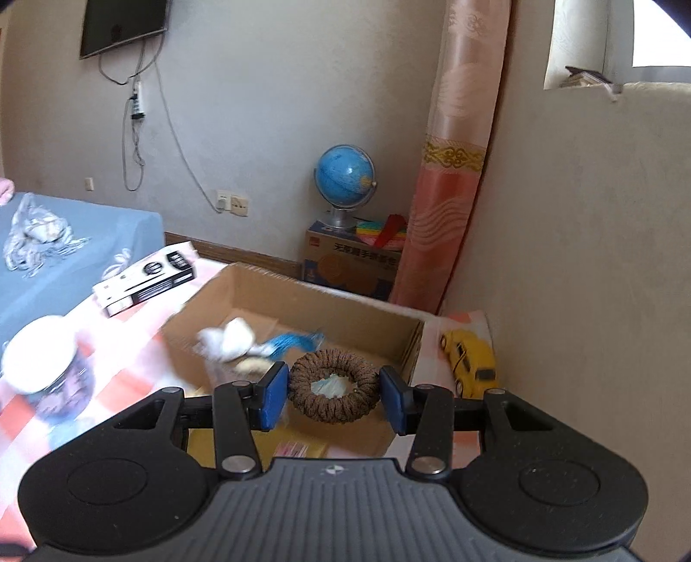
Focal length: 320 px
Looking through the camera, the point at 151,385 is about 29.4 centimetres away.
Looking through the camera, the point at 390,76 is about 91.4 centimetres away.
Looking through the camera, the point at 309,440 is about 21.4 centimetres away.
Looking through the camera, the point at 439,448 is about 6.3 centimetres away.
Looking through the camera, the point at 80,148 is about 134.9 centimetres away.
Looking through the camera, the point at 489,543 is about 3.4 centimetres away.
